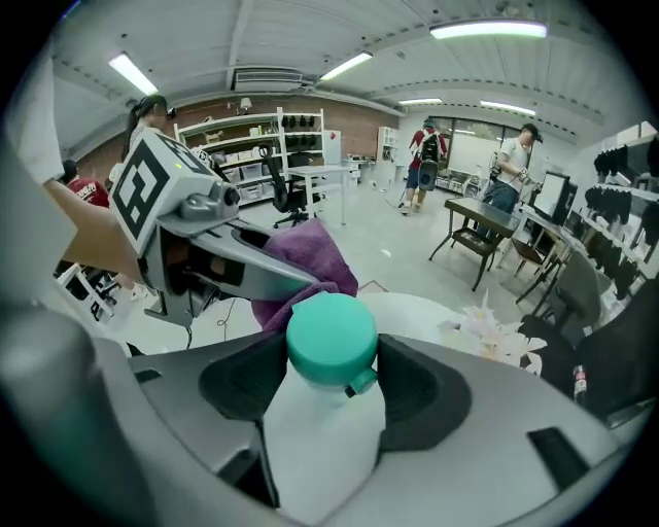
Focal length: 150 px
Find the depth of the spot at 409,248. Tell me briefly. About 173 cm.
Give a pixel on a teal cap, and its distance along the optical axis in cm. 332,342, 7 cm
